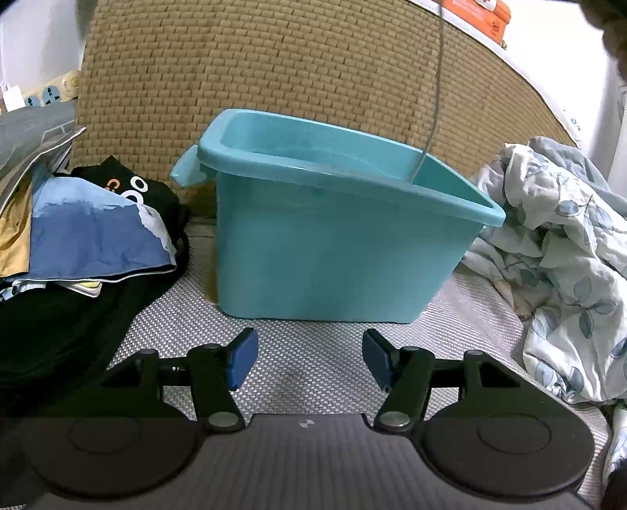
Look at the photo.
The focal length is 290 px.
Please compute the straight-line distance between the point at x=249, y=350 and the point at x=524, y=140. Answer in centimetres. I'd say 69 cm.
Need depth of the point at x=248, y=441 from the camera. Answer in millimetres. The camera is 53 mm from the point at x=248, y=441.
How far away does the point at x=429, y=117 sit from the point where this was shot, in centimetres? 41 cm, roughly.
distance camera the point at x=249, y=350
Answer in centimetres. About 13 cm from the camera.
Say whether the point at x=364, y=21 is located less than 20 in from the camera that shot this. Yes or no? yes
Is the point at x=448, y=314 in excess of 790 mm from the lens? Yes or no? no
